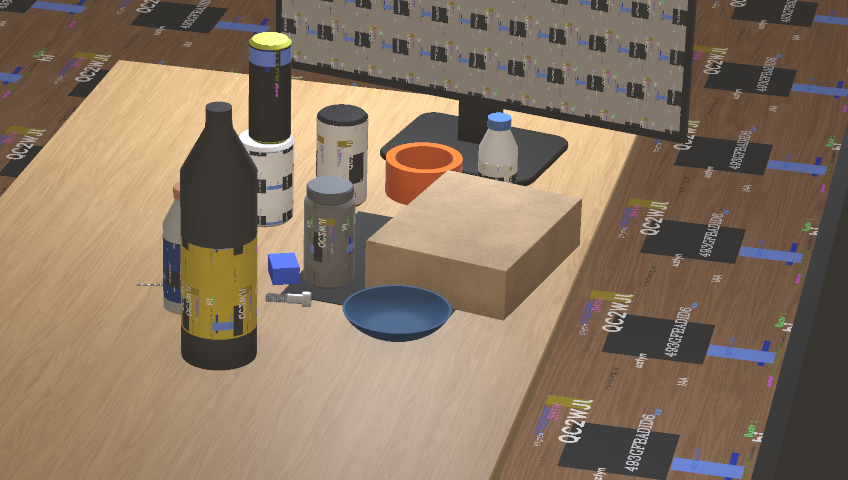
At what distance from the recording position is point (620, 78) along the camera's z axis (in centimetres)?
402.9

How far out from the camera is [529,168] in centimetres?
409.7

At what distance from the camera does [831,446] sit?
3.92 meters

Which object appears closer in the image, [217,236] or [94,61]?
[217,236]

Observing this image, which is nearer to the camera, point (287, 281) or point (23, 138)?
point (287, 281)

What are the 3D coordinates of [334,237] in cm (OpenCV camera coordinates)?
(-10.8, -0.3, 373.5)

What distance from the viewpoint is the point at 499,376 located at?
11.742ft

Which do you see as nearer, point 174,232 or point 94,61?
point 174,232

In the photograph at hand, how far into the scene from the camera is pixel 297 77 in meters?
6.19

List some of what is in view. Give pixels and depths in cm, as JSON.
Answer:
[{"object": "monitor", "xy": [509, 64], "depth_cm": 408.8}, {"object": "can", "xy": [343, 146], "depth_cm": 394.6}]

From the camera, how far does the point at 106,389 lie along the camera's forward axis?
352.4cm

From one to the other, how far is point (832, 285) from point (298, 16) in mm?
977

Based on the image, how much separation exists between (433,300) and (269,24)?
2.81 m

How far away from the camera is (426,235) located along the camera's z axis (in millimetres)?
3763

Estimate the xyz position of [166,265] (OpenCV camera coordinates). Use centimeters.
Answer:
(-30.6, 3.0, 368.5)

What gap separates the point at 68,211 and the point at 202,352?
47.0 centimetres

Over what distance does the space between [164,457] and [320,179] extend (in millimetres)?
507

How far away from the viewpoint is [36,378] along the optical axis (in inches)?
139.51
